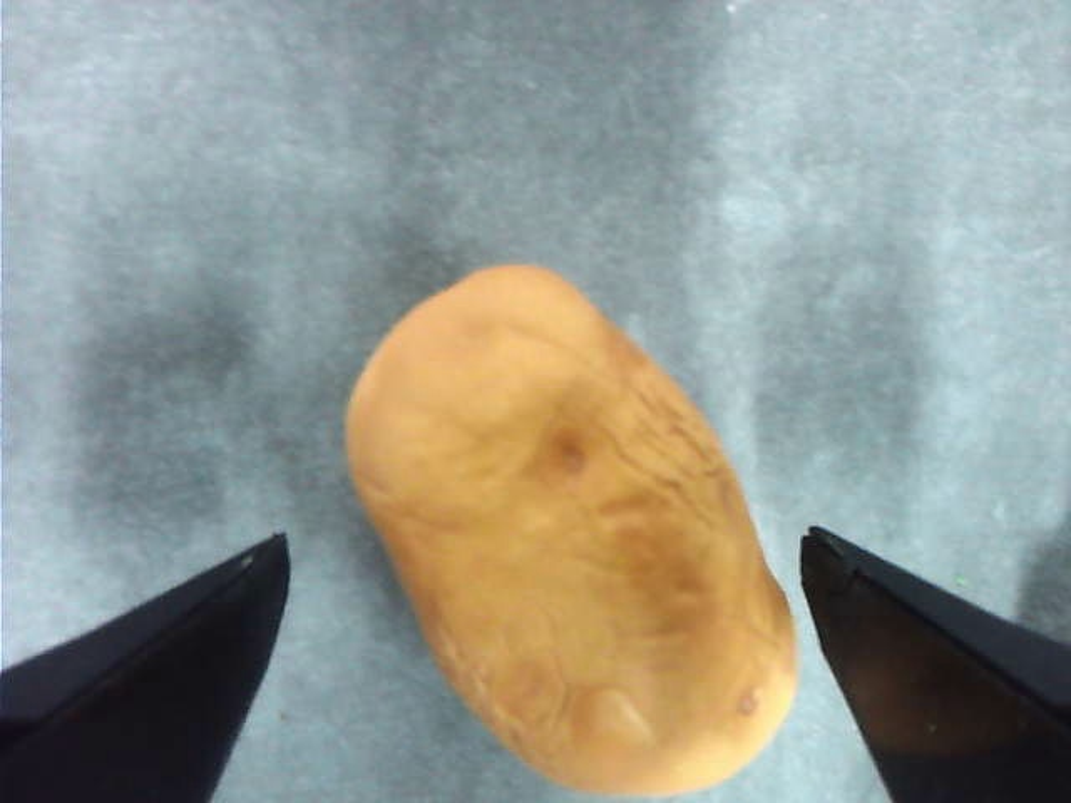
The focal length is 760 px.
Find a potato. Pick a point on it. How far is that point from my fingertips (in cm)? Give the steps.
Where the fingertips would meet: at (547, 555), depth ≈ 13.3 cm
Potato: at (569, 536), depth ≈ 11.1 cm
Ahead = object depth − fingertip depth = 11.1 − 13.3 = -2.2 cm
Right of the fingertips ≈ 0.3 cm
Down from the fingertips ≈ -0.7 cm
Distance = √(ahead² + right² + down²) = √((-2.2)² + 0.3² + (-0.7)²) = 2.3 cm
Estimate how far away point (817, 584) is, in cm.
12.9
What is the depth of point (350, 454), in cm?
12.2
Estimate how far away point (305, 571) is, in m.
0.16
